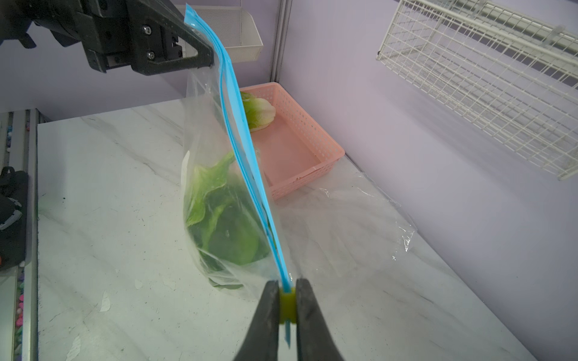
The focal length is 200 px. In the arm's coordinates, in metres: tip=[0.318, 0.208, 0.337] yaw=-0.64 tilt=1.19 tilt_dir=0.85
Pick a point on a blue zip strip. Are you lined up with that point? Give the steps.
Blue zip strip: at (193, 19)
Spot straight below the gripper: (286, 292)
Offset right in the picture: about -0.105 m
Offset up in the picture: about 0.221 m
Picture right, in the arm's axes = (cos(yaw), sin(yaw)) = (cos(-0.64), sin(-0.64)) = (0.802, -0.597)
Picture up, in the arm's axes = (-sin(yaw), cos(yaw)) = (0.597, 0.802)
Move = offset right * picture right + offset up * picture up = -0.105 * (0.802, -0.597) + 0.221 * (0.597, 0.802) = (0.048, 0.240) m
Target = tip + move = (0.318, 0.208) + (0.048, 0.240) = (0.366, 0.448) m
Length of the move = sqrt(0.048^2 + 0.240^2) = 0.245 m
Lined up (within 0.02 m)? 0.245 >= 0.02, so no
